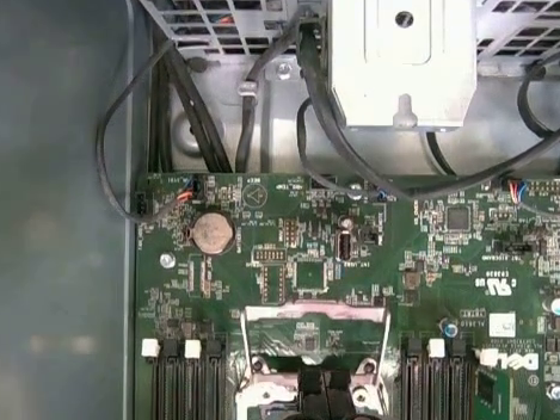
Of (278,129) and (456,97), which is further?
(278,129)

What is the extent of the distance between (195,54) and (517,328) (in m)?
0.21

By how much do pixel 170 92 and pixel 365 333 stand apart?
0.536 ft

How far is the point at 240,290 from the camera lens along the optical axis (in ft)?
0.79

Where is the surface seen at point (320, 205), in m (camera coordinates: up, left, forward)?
(0.002, -0.020, 0.238)

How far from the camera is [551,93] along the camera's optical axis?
0.25 m

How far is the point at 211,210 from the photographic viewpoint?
23.7 cm

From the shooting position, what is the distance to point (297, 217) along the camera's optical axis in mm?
238

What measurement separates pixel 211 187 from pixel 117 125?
0.175ft

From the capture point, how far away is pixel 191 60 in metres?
0.25

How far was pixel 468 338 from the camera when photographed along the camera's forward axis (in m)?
0.23

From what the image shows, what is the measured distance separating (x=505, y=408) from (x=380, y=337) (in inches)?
2.47

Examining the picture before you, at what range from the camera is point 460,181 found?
0.23 m

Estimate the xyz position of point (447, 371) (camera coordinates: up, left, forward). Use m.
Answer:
(-0.079, -0.082, 0.230)

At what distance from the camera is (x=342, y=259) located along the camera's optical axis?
0.22 metres

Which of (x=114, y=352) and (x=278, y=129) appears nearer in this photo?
(x=114, y=352)

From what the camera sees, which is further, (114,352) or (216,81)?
(216,81)

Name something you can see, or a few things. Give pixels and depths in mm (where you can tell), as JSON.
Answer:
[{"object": "cpu cover", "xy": [315, 309]}, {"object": "green board", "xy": [477, 260], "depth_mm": 234}]
